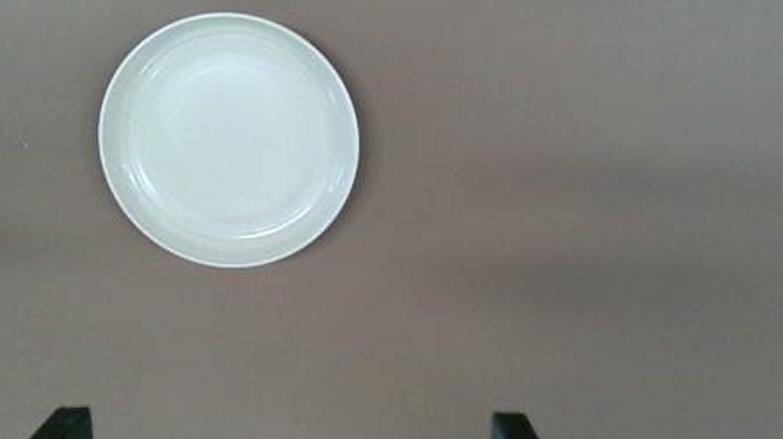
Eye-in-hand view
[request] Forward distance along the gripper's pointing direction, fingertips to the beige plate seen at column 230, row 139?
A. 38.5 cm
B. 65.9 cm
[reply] A
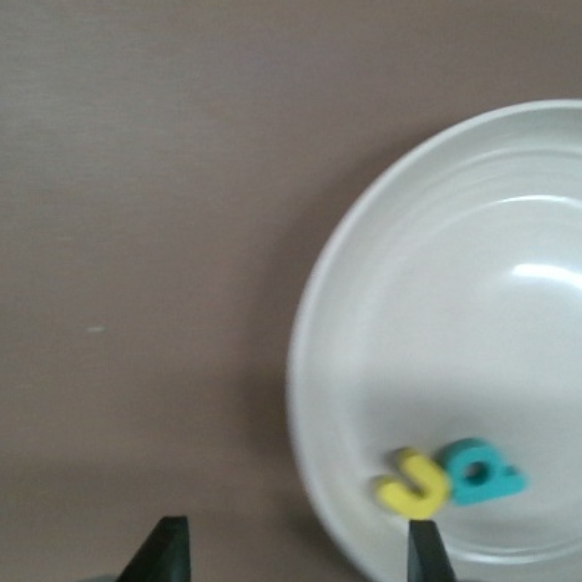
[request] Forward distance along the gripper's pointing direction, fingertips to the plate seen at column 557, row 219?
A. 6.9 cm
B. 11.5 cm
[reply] A
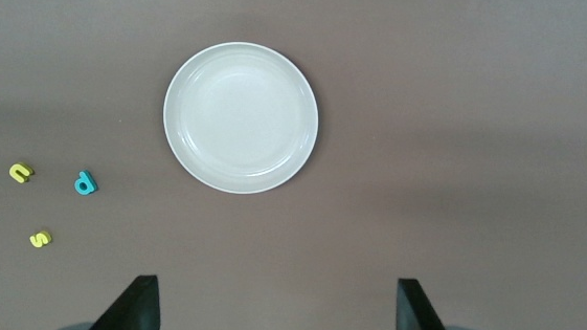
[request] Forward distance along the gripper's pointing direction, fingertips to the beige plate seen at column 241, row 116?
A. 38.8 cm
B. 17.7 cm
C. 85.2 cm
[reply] A
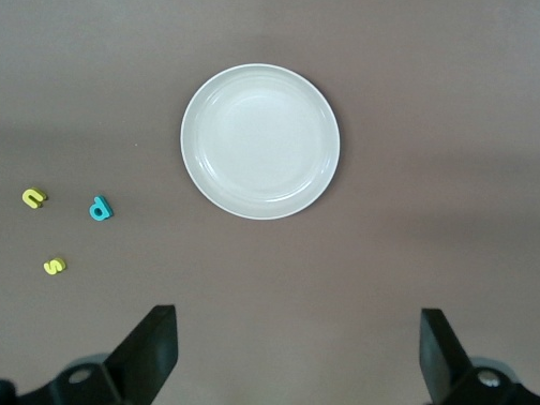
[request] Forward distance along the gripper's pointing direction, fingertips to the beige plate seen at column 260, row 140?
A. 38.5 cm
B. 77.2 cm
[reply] A
